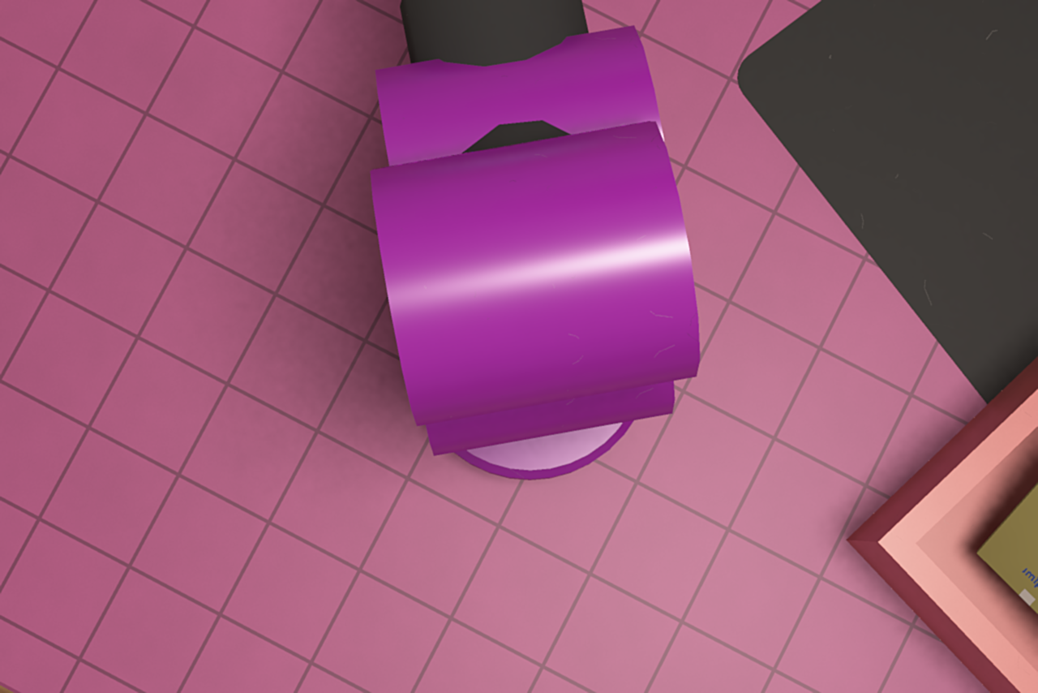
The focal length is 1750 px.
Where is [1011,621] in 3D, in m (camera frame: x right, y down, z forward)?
(0.235, 0.131, 0.837)

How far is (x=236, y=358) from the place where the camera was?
0.852m

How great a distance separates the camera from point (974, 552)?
0.840 m

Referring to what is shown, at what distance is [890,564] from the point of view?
790 millimetres

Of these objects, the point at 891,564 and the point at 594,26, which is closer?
the point at 891,564

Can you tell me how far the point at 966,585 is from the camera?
2.752 ft

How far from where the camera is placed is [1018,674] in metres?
0.764

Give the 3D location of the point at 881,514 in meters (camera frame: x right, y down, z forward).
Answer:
(0.171, 0.079, 0.826)

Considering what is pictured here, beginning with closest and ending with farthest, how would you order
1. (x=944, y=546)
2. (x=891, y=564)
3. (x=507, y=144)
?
(x=507, y=144), (x=891, y=564), (x=944, y=546)

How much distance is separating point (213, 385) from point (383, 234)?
32.8cm

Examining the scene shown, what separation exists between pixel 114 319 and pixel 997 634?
0.438 meters

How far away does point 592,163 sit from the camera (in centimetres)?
55.2

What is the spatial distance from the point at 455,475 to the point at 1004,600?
270 millimetres

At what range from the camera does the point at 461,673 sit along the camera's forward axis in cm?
83.7

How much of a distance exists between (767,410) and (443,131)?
1.010 feet

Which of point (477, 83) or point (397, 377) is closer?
point (477, 83)

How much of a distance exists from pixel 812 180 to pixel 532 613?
0.252 m

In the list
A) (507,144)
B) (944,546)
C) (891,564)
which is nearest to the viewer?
(507,144)

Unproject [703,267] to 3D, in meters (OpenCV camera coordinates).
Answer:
(0.090, -0.039, 0.857)

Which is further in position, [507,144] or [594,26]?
[594,26]

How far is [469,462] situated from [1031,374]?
0.267m

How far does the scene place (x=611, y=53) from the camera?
0.612 m

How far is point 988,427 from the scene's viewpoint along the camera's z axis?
794mm
